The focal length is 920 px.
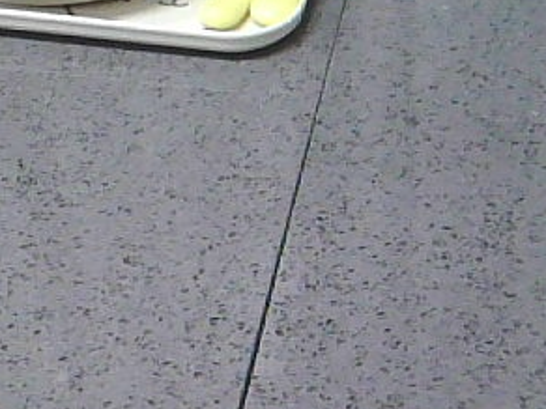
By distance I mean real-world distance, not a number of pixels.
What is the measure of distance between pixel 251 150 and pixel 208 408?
0.440 ft

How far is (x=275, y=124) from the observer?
41.1cm

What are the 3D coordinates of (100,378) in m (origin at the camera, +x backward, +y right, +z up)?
(-0.307, -0.059, -0.059)

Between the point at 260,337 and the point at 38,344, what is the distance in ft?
0.257

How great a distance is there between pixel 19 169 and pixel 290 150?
0.116 metres

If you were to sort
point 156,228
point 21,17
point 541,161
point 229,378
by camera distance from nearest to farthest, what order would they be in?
point 229,378, point 156,228, point 541,161, point 21,17

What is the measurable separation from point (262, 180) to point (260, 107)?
52 mm

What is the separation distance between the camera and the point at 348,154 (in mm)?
394

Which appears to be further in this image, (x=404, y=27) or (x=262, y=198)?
(x=404, y=27)

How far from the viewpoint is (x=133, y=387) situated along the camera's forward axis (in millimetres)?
304

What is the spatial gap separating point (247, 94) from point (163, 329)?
0.145 meters

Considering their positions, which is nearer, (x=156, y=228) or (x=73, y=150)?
(x=156, y=228)

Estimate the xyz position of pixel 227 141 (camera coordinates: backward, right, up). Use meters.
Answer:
(-0.402, -0.020, 0.028)

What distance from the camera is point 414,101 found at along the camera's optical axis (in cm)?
42.1

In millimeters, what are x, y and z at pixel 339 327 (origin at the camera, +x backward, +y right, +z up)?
(-322, 23, -43)

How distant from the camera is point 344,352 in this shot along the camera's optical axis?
1.031 feet

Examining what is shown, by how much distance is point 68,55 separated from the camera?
457 millimetres

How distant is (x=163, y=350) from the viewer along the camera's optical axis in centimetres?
31.6

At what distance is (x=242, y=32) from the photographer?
442 millimetres

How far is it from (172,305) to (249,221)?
5.2 centimetres

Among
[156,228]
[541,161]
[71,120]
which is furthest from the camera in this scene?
[71,120]

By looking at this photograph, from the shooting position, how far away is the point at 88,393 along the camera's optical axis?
0.993 ft
